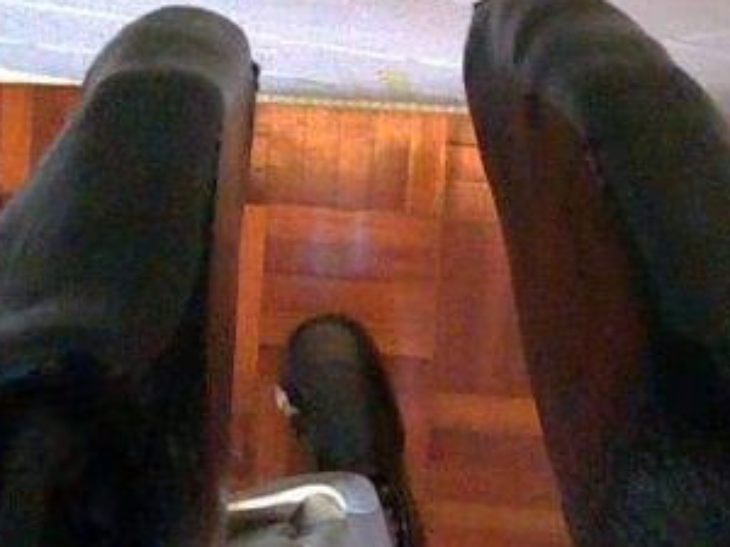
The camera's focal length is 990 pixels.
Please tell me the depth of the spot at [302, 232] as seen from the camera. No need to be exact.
72 centimetres.

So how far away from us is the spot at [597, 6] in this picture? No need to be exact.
10 centimetres.

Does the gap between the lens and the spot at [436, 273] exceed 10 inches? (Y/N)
Y.

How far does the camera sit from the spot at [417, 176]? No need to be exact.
70 centimetres.

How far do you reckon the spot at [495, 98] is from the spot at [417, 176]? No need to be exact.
60 centimetres.

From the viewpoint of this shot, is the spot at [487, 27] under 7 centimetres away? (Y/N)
N.

